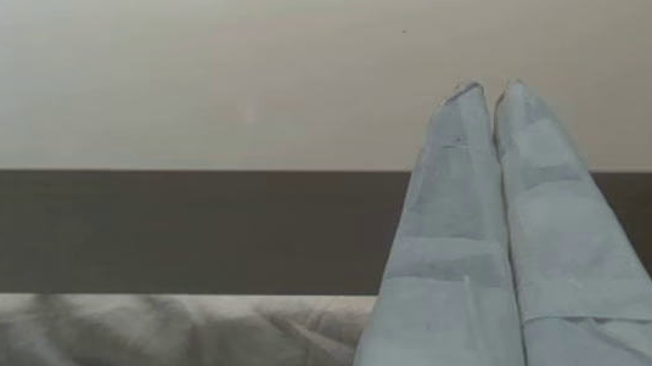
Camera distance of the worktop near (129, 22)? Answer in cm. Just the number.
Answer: 40.6
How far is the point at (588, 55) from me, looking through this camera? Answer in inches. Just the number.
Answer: 14.1
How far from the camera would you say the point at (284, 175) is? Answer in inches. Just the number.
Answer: 12.9
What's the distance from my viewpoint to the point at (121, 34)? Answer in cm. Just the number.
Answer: 40.0
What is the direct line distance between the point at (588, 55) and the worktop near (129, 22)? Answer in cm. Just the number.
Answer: 22.5
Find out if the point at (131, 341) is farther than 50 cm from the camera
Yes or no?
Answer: yes
